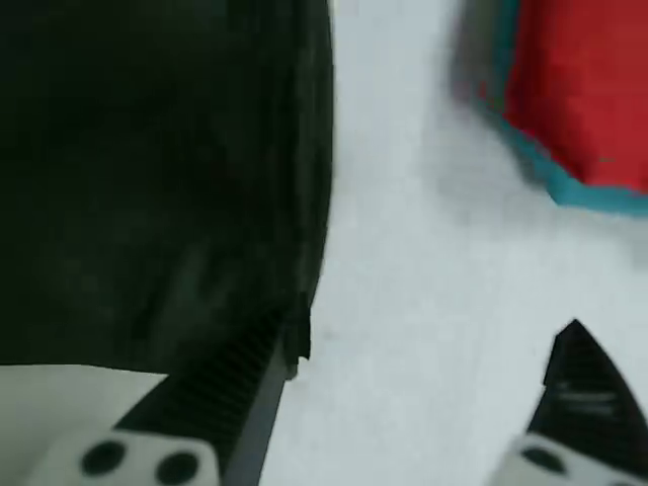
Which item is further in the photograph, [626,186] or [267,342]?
[626,186]

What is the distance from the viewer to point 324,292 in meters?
0.201

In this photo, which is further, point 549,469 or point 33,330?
point 33,330

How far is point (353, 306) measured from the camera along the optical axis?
202 millimetres

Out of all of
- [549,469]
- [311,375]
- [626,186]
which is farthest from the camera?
[311,375]

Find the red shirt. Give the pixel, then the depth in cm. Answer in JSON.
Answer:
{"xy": [587, 91], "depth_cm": 16.2}

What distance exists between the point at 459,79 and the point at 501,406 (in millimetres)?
147

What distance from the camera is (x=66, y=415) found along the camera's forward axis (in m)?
0.204

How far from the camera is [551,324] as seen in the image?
20.7 centimetres

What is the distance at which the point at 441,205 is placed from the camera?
0.197 m

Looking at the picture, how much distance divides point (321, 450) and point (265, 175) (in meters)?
0.127

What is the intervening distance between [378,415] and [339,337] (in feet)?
0.135

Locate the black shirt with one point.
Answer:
(153,172)

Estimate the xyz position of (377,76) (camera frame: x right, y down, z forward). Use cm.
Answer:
(1.7, -6.9, 18.9)

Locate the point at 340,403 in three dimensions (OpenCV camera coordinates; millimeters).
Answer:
(3, 73, 208)

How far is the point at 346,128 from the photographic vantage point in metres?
0.191

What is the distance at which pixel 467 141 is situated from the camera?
194 millimetres

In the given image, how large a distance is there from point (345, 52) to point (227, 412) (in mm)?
151

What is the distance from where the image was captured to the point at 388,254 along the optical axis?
20.0 centimetres
